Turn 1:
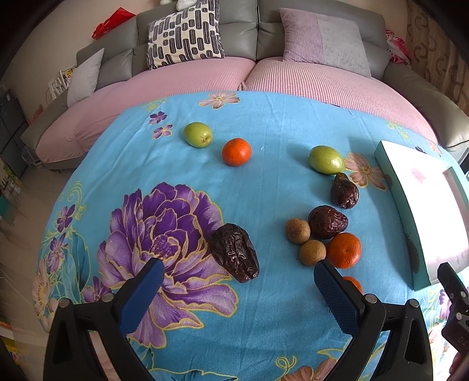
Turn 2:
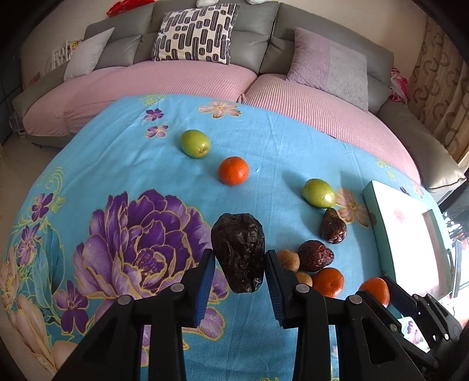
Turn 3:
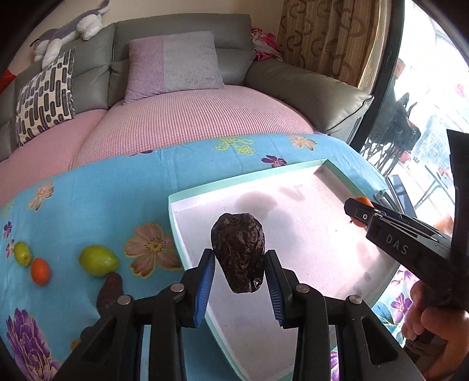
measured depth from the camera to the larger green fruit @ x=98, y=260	15 cm
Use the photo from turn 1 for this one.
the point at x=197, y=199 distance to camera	21 cm
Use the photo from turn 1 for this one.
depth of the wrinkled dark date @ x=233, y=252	15 cm
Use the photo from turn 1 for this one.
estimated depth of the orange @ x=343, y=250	14 cm
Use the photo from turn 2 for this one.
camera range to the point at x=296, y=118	42 cm
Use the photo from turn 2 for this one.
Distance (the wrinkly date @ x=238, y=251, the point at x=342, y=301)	7 cm
